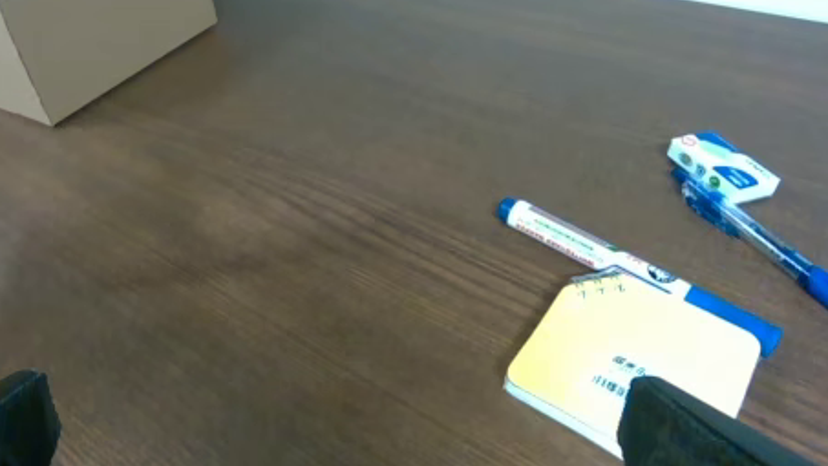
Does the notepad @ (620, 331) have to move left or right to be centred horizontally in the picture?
left

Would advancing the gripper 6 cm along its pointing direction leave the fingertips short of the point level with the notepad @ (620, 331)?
yes

